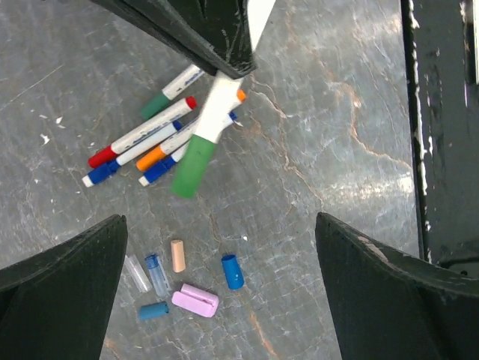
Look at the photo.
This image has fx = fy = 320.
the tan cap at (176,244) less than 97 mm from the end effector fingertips no
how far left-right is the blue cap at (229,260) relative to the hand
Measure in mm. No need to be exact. 7 mm to the right
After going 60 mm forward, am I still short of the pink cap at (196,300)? no
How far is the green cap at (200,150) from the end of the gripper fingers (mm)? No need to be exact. 35 mm
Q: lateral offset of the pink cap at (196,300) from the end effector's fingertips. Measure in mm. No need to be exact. 25 mm to the left
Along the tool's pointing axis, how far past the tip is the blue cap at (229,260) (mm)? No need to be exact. 58 mm
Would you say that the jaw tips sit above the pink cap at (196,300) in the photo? yes
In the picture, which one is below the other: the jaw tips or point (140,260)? point (140,260)
